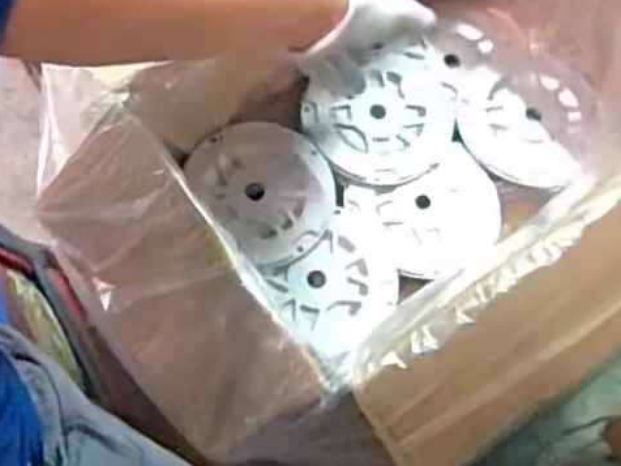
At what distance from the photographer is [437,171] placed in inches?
28.31

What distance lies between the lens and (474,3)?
790 mm

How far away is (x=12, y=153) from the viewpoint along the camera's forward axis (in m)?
1.300

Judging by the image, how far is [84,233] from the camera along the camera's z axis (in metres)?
0.542

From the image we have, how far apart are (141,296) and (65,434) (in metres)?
0.104

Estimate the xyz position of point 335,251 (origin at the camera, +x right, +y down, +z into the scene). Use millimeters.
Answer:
(20, 16, 682)

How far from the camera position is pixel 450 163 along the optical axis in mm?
725

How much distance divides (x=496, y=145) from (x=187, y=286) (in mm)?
360

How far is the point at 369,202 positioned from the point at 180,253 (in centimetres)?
24.6

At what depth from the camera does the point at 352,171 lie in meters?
0.710

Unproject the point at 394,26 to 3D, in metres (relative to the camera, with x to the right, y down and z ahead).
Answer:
(0.059, -0.149, 0.565)

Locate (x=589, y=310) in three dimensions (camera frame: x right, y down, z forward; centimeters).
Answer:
(19.0, 5.4, 55.5)

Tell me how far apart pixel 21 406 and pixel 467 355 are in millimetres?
294

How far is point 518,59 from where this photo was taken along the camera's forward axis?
77.4cm

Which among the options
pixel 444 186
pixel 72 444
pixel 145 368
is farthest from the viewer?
pixel 444 186

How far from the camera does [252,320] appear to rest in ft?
1.617

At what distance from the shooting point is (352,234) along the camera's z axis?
2.272 feet

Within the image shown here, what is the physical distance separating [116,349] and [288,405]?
0.452ft

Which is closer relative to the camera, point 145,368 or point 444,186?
point 145,368

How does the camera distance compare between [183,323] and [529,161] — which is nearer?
[183,323]

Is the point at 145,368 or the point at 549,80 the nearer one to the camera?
the point at 145,368

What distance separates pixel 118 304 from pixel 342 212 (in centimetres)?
24.0

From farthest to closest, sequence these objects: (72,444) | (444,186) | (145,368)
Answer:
(444,186), (145,368), (72,444)
